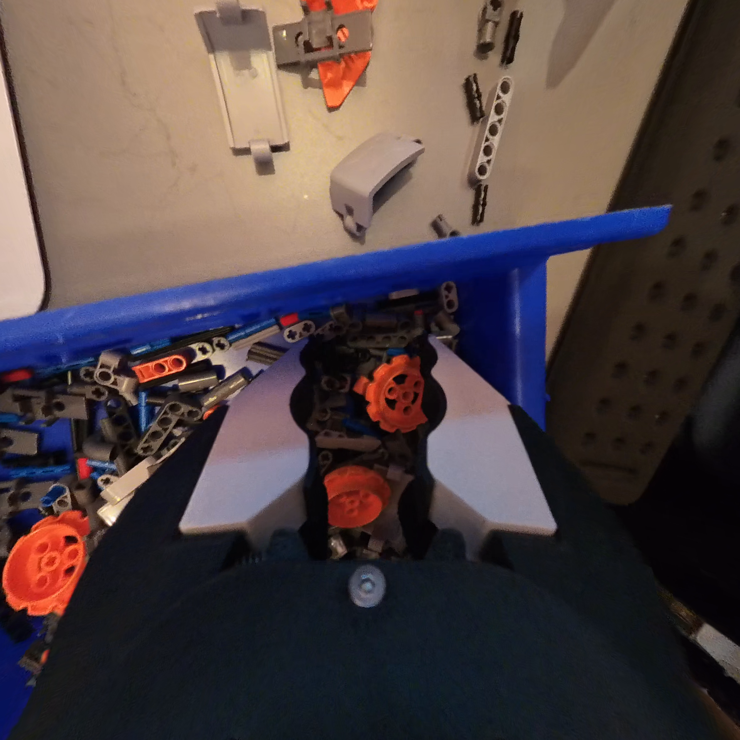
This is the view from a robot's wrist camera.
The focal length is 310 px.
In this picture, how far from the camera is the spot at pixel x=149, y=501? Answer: 2.6 inches
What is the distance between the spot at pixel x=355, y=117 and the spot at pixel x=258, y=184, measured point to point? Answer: 2.0 inches
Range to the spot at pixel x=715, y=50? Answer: 5.3 inches
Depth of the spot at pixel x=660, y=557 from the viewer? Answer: 9.0 inches
